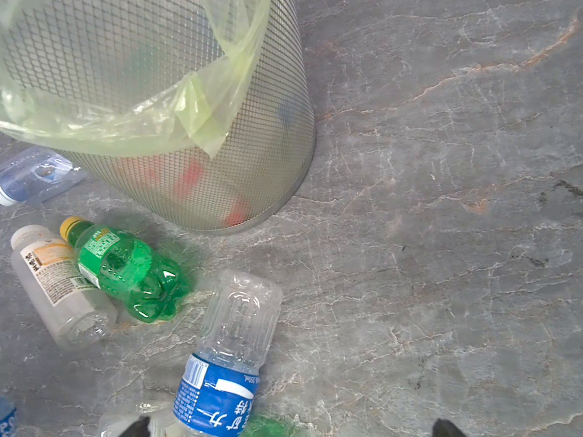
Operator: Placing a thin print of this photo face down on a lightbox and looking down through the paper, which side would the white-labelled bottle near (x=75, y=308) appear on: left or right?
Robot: right
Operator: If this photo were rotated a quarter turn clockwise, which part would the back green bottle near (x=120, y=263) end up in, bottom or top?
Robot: top
